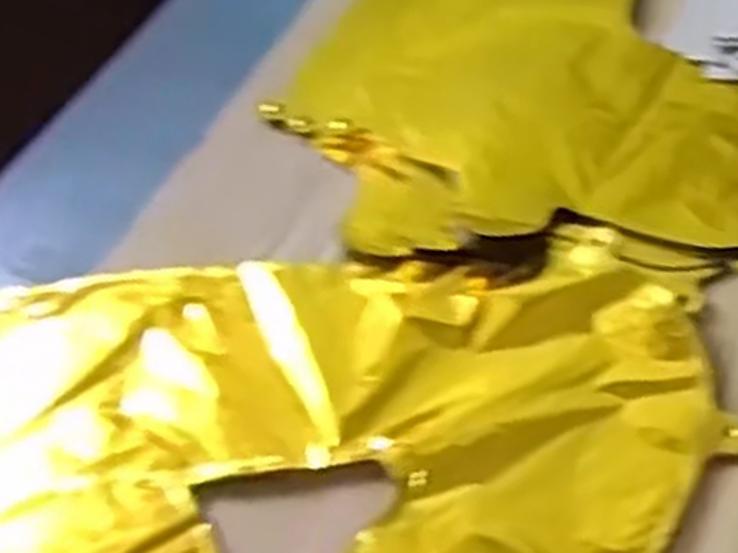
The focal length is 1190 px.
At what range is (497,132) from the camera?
0.556 metres

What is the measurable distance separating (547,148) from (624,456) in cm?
16.7

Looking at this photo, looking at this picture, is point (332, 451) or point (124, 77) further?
point (124, 77)

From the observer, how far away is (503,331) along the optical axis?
1.597 feet

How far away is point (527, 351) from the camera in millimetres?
478

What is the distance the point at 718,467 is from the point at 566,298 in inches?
3.89

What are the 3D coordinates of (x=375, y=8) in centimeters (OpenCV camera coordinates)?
(0.3, -14.5, 64.6)

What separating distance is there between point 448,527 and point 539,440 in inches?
1.83

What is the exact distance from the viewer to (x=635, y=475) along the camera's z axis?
0.428 metres

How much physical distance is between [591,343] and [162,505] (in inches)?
6.71

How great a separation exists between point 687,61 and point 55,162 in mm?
323

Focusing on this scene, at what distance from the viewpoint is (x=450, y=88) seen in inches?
23.00

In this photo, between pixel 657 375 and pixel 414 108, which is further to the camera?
pixel 414 108

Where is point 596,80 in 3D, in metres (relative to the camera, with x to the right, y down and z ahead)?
(0.110, -0.096, 0.569)

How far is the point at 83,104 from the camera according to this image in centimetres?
66.2

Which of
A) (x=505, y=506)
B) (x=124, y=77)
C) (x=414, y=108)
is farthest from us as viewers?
(x=124, y=77)

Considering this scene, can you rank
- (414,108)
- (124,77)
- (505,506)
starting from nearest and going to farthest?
(505,506) → (414,108) → (124,77)

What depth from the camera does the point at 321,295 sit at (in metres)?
0.524

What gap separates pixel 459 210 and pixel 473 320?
6.0cm

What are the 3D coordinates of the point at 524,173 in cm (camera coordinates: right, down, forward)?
(7.0, -4.7, 53.6)

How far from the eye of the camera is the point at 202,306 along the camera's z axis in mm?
533

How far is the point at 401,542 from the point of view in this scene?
0.436 meters
